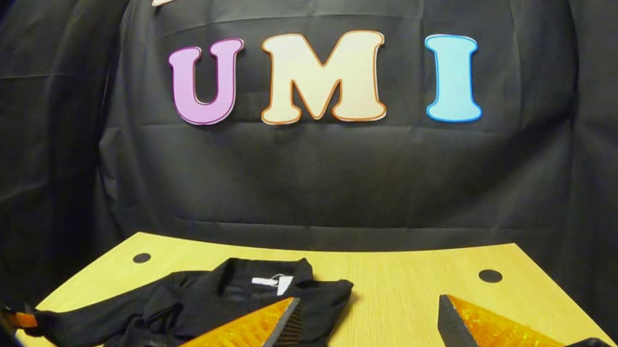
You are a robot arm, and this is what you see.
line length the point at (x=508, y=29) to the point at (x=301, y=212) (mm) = 945
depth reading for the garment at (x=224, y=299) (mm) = 467
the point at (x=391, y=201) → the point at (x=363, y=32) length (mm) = 587
